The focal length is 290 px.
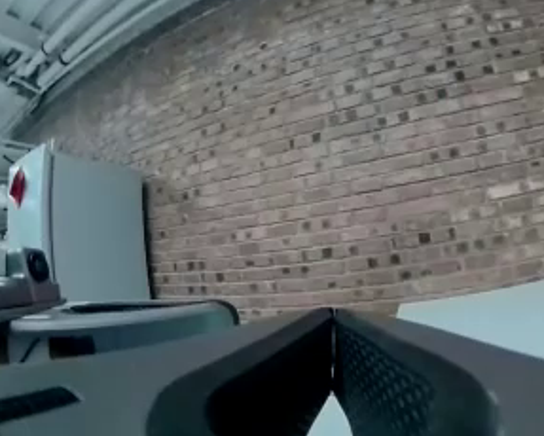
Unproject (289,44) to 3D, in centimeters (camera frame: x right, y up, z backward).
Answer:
(5.3, 81.6, -120.2)

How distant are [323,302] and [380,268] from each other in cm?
27.3

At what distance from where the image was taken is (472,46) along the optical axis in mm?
805

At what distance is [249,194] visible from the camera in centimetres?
130.0

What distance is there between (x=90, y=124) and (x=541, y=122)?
2742 millimetres

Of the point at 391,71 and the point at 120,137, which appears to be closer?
the point at 391,71

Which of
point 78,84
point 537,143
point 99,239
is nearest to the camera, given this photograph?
point 537,143

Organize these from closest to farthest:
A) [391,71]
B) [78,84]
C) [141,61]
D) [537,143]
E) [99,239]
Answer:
[537,143] → [391,71] → [99,239] → [141,61] → [78,84]

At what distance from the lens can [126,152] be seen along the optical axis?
1.758 metres

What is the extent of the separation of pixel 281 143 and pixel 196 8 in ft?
3.785

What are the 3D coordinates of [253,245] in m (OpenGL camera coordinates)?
(-0.085, -0.122, -1.293)

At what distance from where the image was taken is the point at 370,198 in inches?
40.75

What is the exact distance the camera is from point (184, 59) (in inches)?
60.35

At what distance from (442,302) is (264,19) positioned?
5.018ft

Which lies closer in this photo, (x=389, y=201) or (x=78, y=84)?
(x=389, y=201)

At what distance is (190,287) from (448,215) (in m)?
1.240

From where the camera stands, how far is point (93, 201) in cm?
129.7

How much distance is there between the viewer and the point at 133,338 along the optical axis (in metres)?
0.122

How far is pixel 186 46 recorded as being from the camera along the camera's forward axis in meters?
1.535

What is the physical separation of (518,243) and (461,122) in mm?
497

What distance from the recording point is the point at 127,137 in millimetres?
1758

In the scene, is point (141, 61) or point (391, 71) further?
point (141, 61)

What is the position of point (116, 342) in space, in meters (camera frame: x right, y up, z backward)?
(-0.067, -0.054, -0.118)
